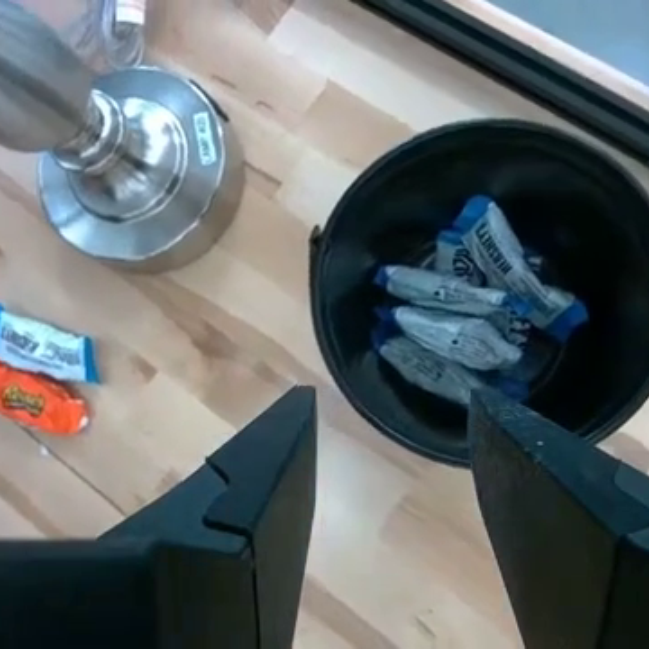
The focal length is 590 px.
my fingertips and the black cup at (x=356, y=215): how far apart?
I'd put it at 171 mm.

